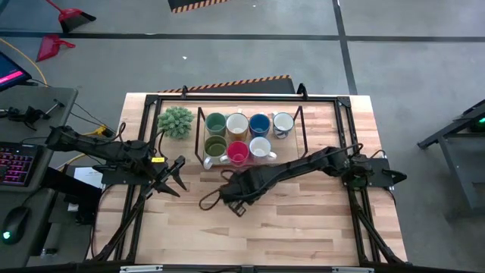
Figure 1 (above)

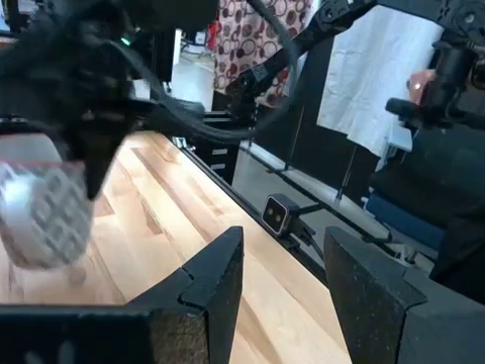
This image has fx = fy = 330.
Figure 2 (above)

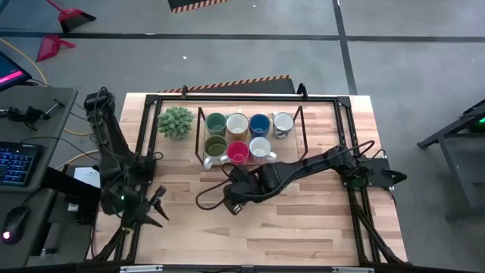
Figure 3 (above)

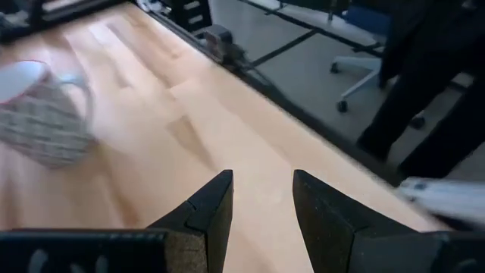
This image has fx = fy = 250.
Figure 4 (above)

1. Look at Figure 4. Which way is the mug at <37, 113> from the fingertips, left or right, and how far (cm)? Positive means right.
-21.5
